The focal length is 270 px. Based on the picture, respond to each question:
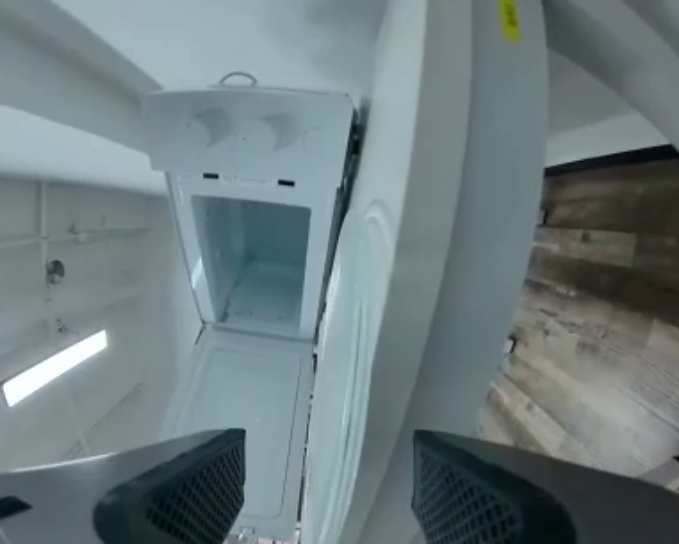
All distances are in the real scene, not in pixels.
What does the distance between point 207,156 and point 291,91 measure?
12.1 cm

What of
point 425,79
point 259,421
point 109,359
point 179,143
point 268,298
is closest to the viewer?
point 425,79

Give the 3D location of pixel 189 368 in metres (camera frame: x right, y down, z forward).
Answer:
(-0.282, 0.176, 0.444)

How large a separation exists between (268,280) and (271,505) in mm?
489

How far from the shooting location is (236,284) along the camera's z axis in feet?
2.00

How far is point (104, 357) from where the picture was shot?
2.69 m

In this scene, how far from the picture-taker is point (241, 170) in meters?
0.31

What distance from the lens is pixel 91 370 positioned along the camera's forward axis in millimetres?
2441

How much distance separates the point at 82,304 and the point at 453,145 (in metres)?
3.48

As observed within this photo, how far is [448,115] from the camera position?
0.323 feet

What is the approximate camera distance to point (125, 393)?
310.1 cm

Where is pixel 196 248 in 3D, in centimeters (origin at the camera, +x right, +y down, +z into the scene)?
(-23.0, -4.1, 40.7)

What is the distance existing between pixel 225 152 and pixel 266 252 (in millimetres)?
428

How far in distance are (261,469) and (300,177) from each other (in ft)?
1.41

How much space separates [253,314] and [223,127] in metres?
0.39

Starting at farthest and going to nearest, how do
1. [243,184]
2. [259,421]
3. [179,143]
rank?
[259,421] → [243,184] → [179,143]

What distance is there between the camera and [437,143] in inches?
3.94

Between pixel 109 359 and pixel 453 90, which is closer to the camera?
pixel 453 90

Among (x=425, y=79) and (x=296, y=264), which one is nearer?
(x=425, y=79)

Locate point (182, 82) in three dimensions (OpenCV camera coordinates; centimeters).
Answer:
(-43.5, -54.8, 63.1)

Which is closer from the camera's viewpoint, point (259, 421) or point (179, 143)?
point (179, 143)

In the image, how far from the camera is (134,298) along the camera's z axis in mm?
3192

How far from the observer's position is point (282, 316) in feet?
1.88
